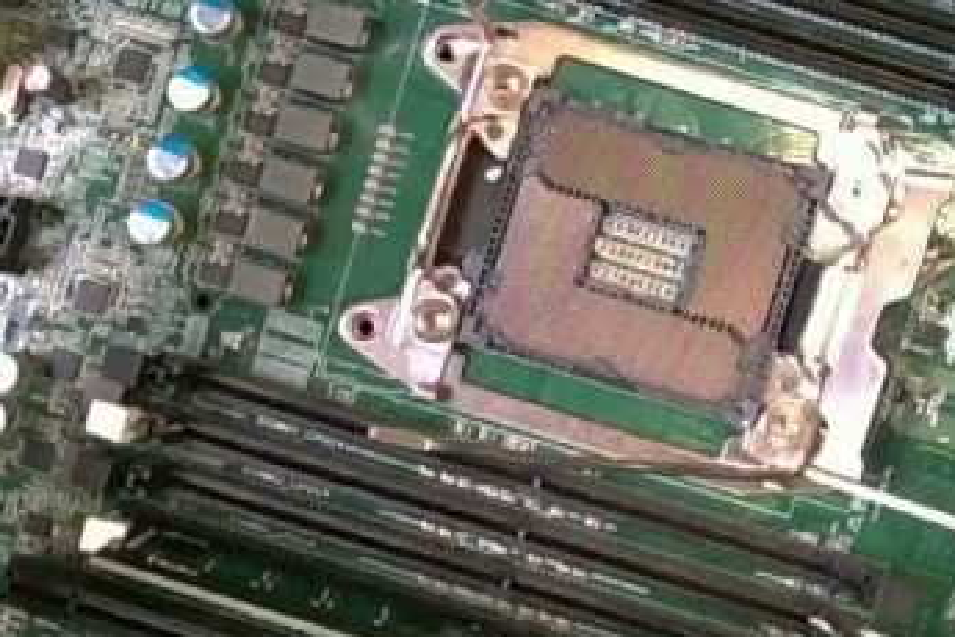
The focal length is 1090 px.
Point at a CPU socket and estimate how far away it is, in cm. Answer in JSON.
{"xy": [646, 264], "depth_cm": 21.2}
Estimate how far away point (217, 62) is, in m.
0.21
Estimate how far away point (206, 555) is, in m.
0.20
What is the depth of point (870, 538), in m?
0.21
